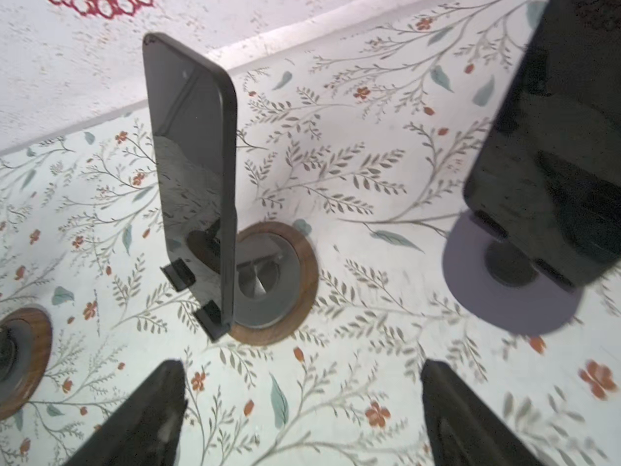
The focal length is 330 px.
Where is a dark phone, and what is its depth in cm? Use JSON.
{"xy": [190, 89], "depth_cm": 13.7}
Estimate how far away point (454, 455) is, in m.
0.08
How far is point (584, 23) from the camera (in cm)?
11.2
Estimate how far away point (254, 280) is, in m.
0.26
